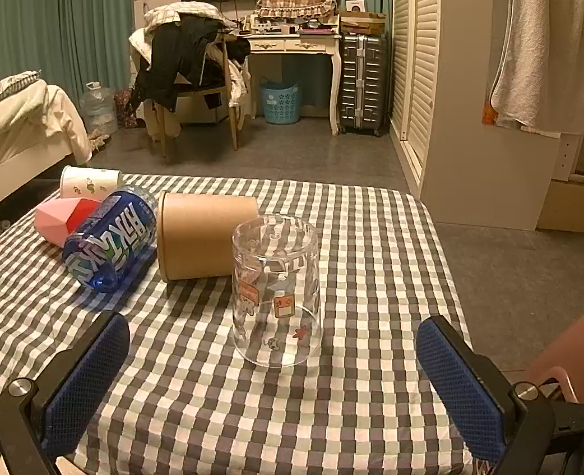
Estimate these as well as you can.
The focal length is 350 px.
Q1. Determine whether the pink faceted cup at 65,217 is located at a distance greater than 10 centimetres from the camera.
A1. yes

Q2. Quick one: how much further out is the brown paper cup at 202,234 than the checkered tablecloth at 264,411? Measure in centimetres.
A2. 6.6 centimetres

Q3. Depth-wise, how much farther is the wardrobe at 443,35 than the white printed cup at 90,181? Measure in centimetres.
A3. 57.8 centimetres

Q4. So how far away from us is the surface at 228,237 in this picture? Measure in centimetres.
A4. 28.2 centimetres

